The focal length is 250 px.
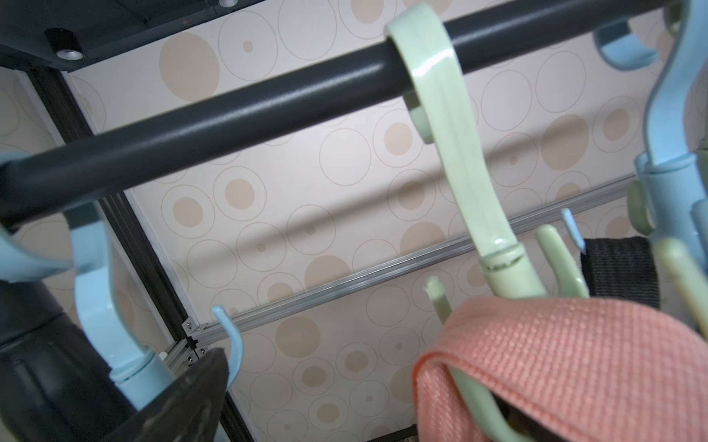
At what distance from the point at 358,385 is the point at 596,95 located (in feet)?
2.640

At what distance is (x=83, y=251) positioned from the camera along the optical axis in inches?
3.59

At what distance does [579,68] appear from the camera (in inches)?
19.19

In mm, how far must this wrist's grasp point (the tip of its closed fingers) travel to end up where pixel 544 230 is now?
117

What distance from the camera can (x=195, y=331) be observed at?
1.751 feet

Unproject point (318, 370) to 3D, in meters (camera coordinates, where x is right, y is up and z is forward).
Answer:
(-0.079, -0.347, 0.609)

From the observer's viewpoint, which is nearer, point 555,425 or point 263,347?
point 555,425

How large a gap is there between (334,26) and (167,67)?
11.94 inches

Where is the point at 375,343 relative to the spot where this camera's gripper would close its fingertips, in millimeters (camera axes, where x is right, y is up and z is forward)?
(60, -233, 511)

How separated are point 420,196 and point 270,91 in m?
0.471

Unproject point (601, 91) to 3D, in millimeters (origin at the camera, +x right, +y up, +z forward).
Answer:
(508, 247, 501)

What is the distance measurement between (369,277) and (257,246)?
0.246 metres

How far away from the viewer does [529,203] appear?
1.798 feet

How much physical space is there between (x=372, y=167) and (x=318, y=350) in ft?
1.388

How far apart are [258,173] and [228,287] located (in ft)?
0.801

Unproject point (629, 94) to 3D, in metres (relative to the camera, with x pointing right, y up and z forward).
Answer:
(0.572, 0.244, 0.507)

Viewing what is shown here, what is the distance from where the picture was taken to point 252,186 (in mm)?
492

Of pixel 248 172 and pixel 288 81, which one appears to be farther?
pixel 248 172

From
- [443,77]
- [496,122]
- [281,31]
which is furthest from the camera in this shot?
[496,122]

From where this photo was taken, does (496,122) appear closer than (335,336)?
Yes

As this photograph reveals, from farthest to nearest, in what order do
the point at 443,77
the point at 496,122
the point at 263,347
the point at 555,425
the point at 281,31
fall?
the point at 263,347
the point at 496,122
the point at 281,31
the point at 443,77
the point at 555,425

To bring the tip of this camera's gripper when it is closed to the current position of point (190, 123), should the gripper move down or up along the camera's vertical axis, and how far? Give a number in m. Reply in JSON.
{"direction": "up", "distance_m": 0.081}

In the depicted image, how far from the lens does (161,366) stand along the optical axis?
0.342 ft

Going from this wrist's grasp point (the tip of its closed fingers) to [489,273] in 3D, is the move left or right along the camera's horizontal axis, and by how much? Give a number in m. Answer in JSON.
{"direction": "right", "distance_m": 0.042}

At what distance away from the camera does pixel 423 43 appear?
0.070 m

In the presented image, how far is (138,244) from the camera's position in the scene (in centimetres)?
47.9

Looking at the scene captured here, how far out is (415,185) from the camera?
51.7 cm
